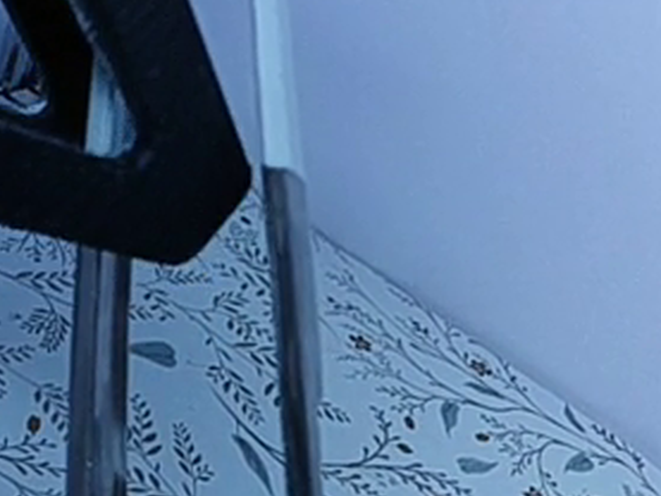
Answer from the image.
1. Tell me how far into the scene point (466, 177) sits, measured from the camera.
about 54.4cm
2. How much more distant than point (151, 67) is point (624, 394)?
about 46.2cm
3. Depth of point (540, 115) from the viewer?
about 51.1cm
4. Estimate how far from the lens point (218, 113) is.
about 9.1cm
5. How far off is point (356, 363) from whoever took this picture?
about 48.6cm
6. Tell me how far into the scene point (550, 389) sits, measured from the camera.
about 55.6cm
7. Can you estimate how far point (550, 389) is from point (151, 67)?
about 51.8cm
